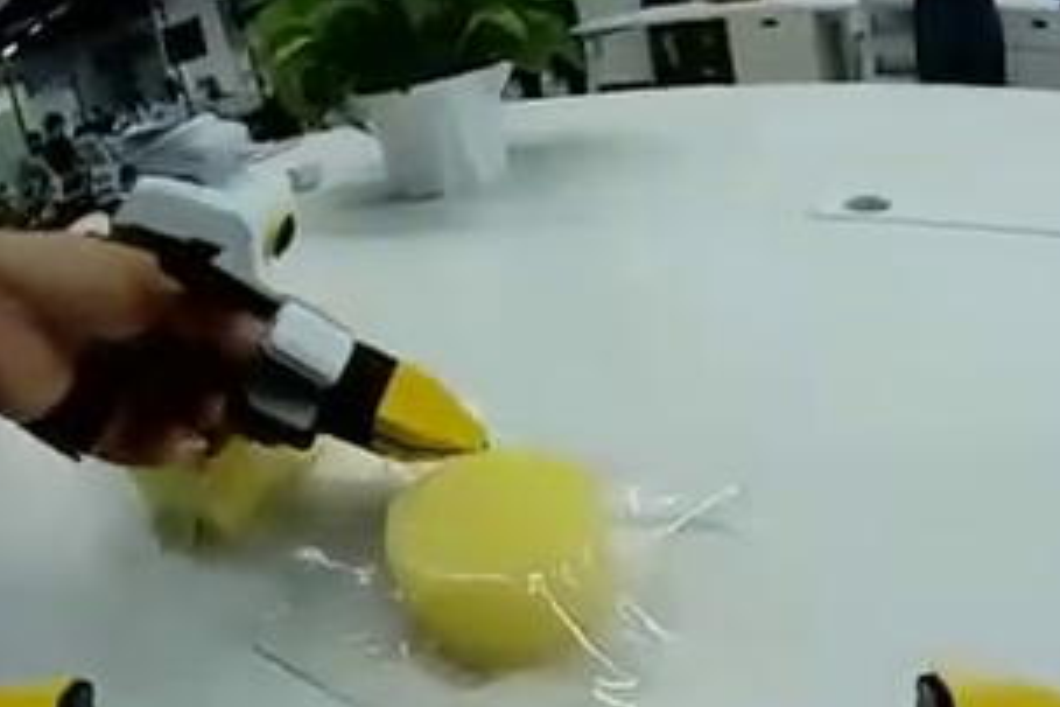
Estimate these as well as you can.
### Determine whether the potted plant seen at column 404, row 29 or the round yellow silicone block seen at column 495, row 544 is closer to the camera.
round yellow silicone block

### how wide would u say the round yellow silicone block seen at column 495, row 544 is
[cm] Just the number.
7

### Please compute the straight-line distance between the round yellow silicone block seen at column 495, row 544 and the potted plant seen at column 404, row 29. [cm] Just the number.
60

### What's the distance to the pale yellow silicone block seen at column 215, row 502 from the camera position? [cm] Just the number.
32

